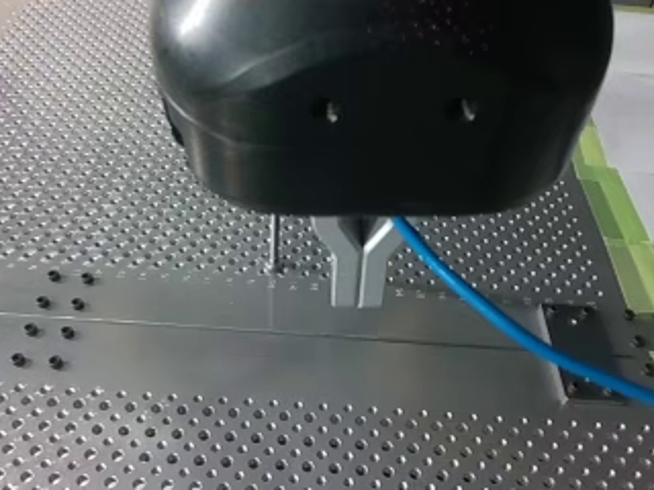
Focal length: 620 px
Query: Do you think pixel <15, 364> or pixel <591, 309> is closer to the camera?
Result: Pixel <15, 364>
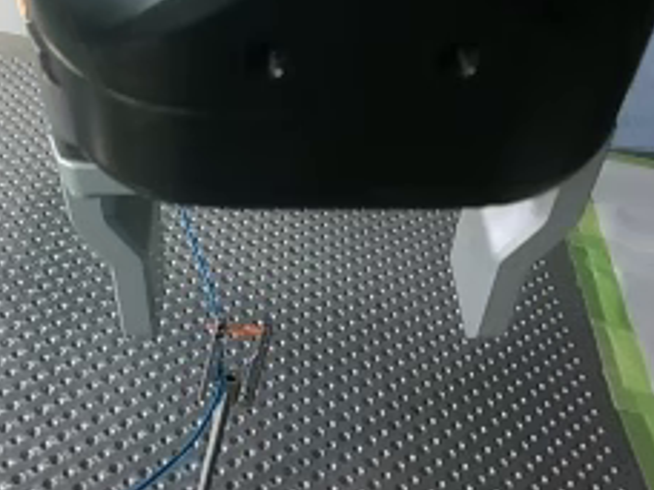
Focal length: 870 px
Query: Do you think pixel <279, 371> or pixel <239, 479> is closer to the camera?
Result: Pixel <239, 479>
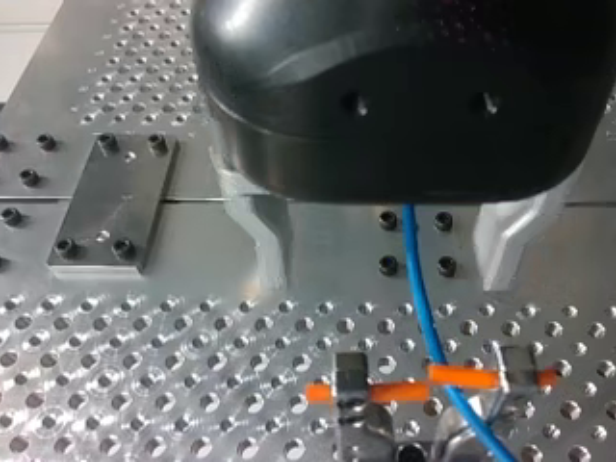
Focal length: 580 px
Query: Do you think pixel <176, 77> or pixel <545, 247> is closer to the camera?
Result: Pixel <545, 247>
